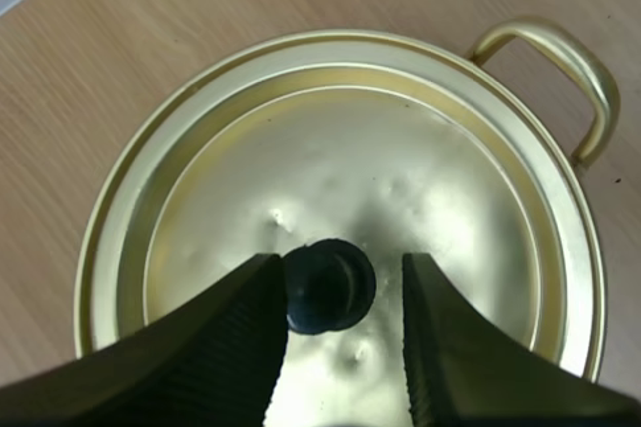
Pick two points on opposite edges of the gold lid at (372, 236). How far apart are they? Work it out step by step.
Real size: about 16.8 cm
Edge pixels: (84, 239), (597, 234)
Apparent size = sqrt((597 - 84)^2 + (239 - 234)^2) = 513 px
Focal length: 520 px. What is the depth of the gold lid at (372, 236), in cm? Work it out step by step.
Distance from the camera = focal length * real size / apparent size = 520 * 16.8 / 513 = 17.0 cm
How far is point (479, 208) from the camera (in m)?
0.171
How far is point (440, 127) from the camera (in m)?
0.179
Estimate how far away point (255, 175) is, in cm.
18.0
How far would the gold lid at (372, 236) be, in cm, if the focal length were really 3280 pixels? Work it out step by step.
Distance from the camera = focal length * real size / apparent size = 3280 * 16.8 / 513 = 107.4 cm
